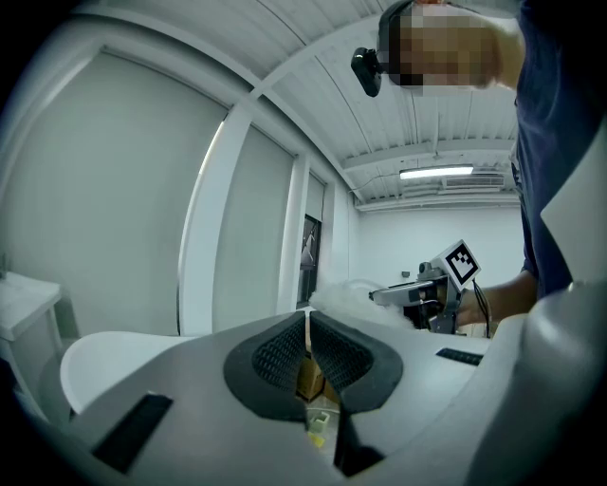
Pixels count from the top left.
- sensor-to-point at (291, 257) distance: 1.47 metres.
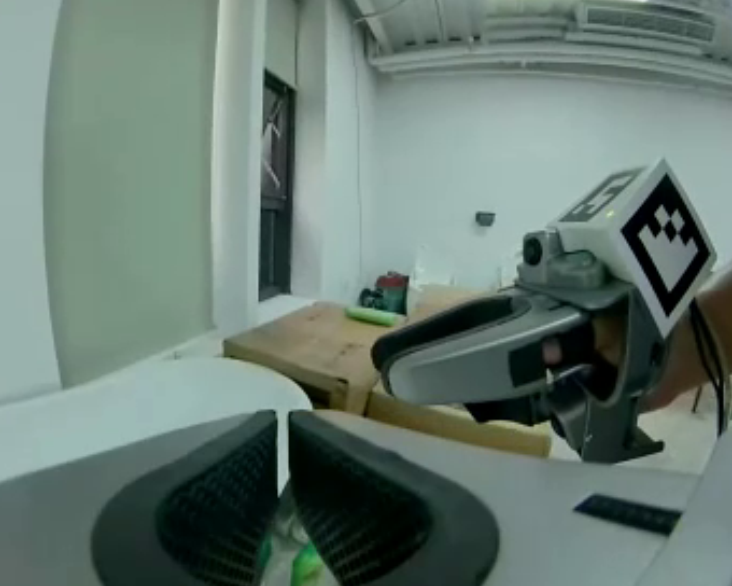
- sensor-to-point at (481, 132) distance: 2.78 metres.
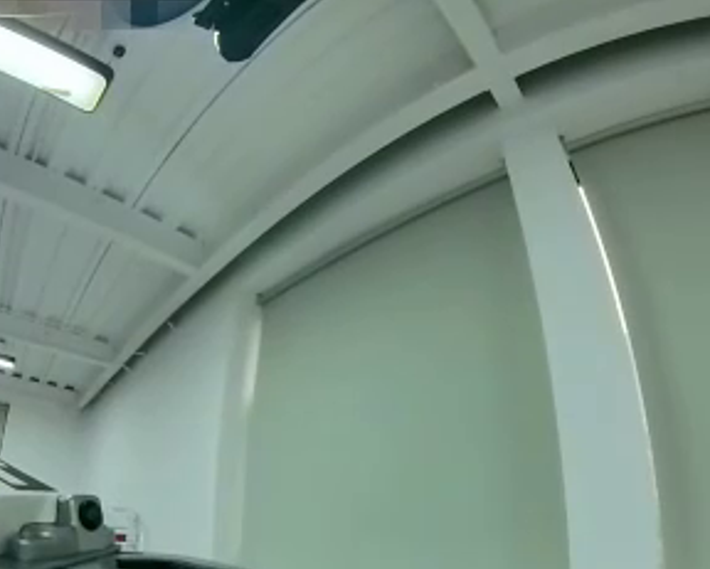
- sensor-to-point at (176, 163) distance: 1.78 metres.
